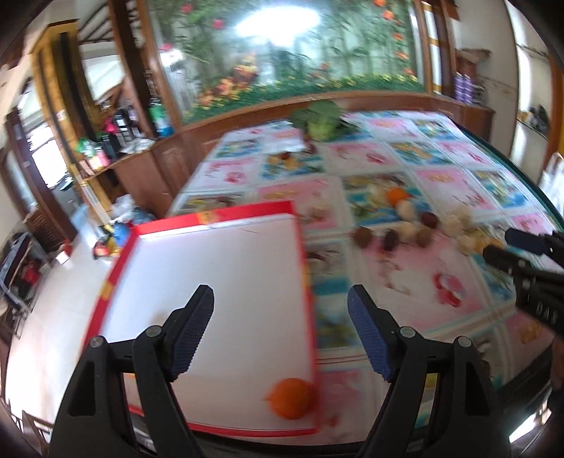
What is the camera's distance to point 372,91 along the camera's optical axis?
1.075 meters

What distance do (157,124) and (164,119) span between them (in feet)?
0.201

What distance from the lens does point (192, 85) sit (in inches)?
43.90

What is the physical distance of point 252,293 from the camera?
216 mm

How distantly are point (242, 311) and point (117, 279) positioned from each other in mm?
198

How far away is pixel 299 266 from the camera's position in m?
0.233

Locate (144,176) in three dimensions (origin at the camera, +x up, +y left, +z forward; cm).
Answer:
(40.6, 98.0, 131.1)

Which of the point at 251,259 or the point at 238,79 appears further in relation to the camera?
the point at 238,79

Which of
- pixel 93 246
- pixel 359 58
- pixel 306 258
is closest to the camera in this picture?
pixel 306 258

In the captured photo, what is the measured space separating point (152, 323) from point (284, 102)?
1.302 m

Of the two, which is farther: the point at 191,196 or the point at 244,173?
the point at 244,173

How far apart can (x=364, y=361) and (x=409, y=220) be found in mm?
183

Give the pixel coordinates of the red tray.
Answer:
[305,282]

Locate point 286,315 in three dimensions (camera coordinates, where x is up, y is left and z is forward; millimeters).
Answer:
(-77, -6, 192)

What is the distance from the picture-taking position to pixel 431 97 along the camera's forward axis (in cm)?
98.5

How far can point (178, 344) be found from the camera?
0.066 metres

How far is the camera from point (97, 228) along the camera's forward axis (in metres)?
1.675

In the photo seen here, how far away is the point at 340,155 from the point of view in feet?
1.370
